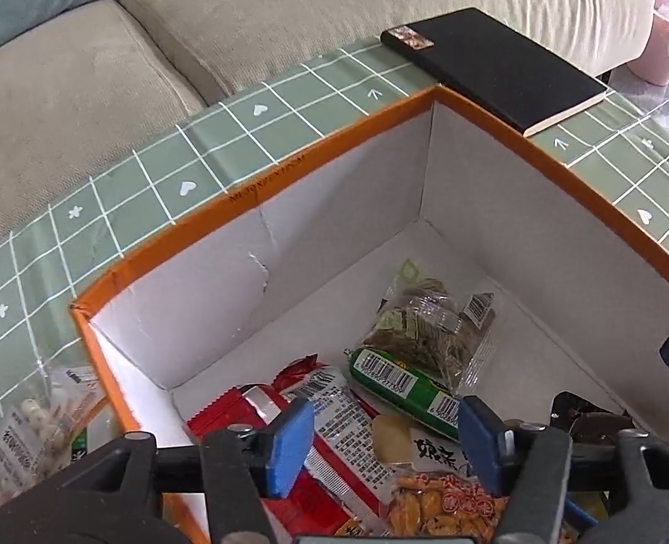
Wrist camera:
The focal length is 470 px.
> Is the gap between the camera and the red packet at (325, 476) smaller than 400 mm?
yes
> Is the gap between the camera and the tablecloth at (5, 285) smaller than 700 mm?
yes
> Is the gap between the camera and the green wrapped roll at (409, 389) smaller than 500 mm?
yes
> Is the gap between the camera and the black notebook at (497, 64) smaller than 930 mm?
yes
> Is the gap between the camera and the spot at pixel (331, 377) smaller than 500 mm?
yes
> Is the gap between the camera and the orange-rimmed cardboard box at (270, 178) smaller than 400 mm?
yes
